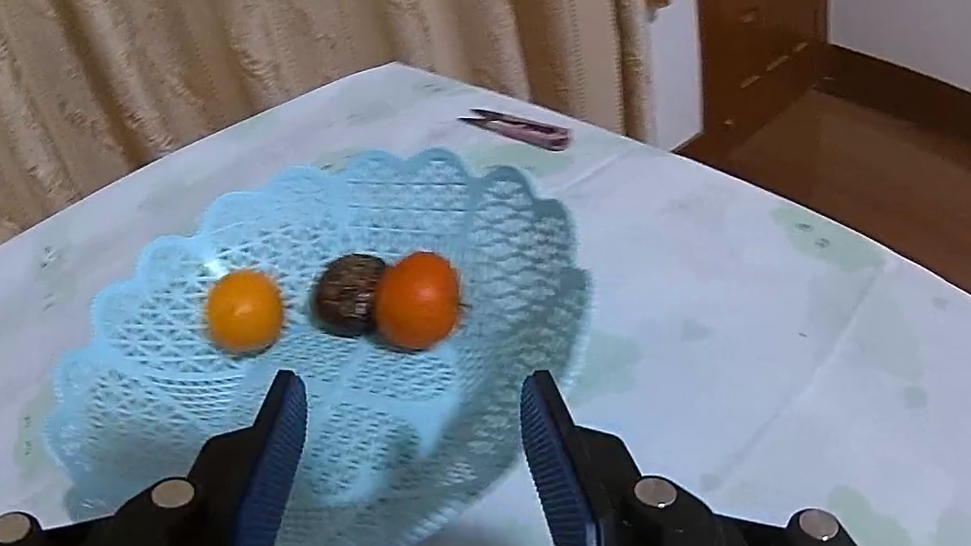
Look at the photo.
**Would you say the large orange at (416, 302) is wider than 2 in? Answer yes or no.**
no

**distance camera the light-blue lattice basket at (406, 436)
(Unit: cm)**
Approximately 20.4 cm.

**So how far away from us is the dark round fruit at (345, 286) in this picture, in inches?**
The depth is 9.8 in.

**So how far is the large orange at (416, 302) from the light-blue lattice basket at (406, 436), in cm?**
I get 5.2 cm.

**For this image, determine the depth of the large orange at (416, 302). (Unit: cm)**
Approximately 21.9 cm.

